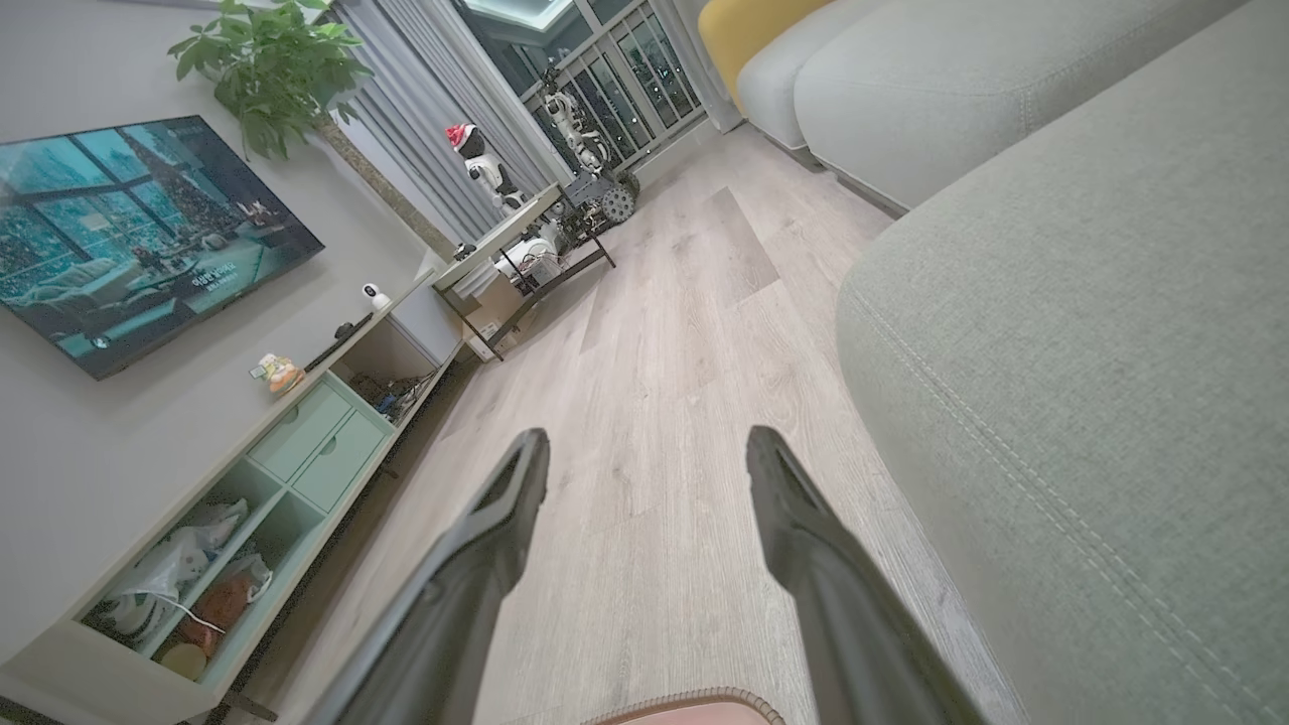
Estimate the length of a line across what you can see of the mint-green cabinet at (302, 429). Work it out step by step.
Real span ≈ 33.5 cm
Opposite edges: (267, 470), (337, 391)
Span in pixels = √((337 - 267)² + (470 - 391)²) = 106 px
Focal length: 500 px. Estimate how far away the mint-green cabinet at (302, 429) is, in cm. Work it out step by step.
Distance from the camera = focal length · real span / span in pixels = 500 · 33.5 / 106 = 158.0 cm
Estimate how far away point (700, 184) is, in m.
2.625
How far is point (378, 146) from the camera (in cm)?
312.6
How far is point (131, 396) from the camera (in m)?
1.517
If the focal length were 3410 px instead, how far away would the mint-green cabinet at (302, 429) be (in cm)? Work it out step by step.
Distance from the camera = focal length · real span / span in pixels = 3410 · 33.5 / 106 = 1077.7 cm
